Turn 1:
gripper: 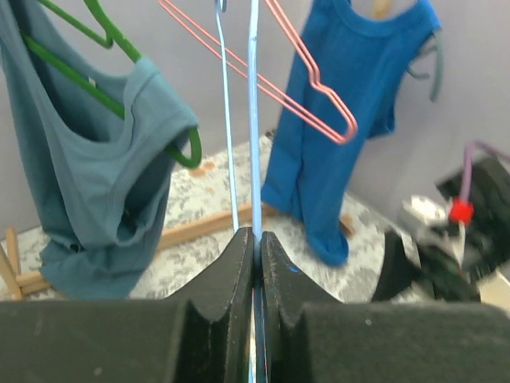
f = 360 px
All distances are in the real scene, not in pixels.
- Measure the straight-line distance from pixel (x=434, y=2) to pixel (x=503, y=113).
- roughly 22.6 cm
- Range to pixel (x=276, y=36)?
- Close to 87.6 cm.
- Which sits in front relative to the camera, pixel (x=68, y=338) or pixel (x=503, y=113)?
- Looks like pixel (x=68, y=338).
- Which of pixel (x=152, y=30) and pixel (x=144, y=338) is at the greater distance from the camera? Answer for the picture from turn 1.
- Pixel (x=152, y=30).
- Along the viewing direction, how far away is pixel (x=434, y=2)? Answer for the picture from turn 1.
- Maybe 61.7 cm.
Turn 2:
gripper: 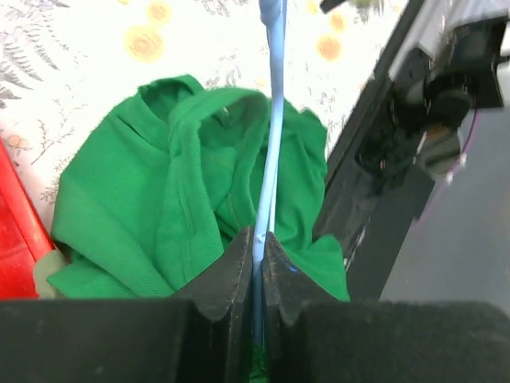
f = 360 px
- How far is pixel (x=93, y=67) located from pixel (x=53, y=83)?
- My estimate is 3.9 cm.
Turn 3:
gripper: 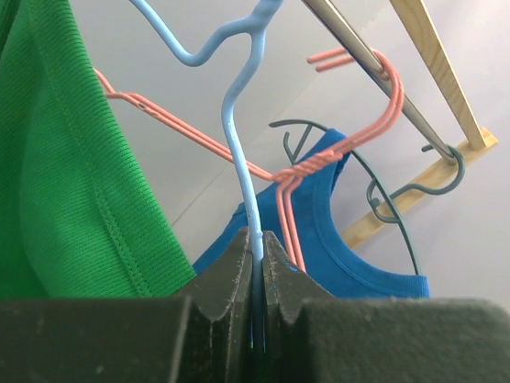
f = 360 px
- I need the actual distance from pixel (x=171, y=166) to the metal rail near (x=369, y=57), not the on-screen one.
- Looks like 50.5 cm.
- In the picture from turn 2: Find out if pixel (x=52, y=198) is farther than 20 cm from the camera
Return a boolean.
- True
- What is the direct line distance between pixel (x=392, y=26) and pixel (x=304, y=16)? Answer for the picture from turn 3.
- 15.6 cm or so.
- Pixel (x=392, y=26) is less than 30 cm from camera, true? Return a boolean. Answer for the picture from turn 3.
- False
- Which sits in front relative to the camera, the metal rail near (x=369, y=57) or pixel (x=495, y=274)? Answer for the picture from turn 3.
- Should be the metal rail near (x=369, y=57).
